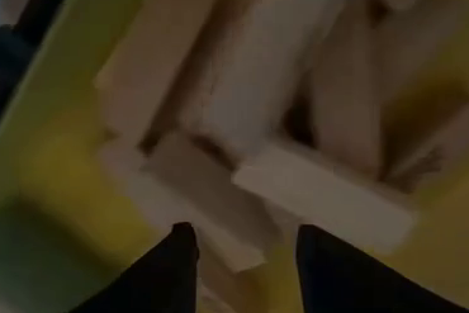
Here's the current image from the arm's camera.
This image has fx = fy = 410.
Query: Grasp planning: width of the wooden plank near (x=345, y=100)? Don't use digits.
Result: one inch
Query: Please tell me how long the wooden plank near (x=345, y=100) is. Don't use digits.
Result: two inches
